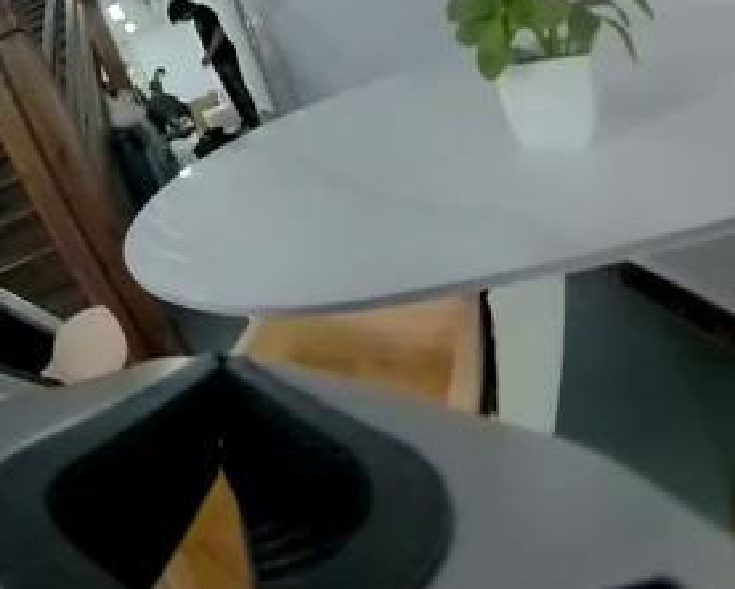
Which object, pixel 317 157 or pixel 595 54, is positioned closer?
pixel 595 54

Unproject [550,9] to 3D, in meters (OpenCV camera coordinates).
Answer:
(0.121, -0.154, 0.201)

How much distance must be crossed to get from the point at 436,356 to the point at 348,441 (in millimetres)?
377

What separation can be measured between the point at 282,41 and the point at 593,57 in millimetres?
2937

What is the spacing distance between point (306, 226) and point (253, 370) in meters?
0.206

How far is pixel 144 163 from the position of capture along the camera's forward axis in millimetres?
1927

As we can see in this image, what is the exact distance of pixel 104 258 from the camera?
89.6 centimetres

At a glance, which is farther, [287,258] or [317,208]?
[317,208]

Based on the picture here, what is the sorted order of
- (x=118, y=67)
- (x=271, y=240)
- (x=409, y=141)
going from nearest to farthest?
(x=271, y=240) < (x=409, y=141) < (x=118, y=67)

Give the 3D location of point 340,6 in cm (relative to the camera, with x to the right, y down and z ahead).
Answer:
(-4.8, -136.4, 162.2)

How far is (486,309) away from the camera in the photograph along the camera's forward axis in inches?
15.68

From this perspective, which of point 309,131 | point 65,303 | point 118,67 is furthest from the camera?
point 118,67

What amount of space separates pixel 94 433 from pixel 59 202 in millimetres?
1003

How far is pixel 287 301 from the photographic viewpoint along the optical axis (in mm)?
234

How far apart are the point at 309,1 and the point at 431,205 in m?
2.230

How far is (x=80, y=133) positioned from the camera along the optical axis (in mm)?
838

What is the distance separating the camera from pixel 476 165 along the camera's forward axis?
0.303 m

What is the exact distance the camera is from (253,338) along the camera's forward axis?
1.365 ft

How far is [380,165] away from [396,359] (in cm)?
21.9

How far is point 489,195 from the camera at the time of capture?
26.6 centimetres

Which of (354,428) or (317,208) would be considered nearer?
(354,428)

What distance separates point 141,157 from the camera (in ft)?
6.271

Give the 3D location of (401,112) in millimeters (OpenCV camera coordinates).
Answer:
(52, -217, 470)
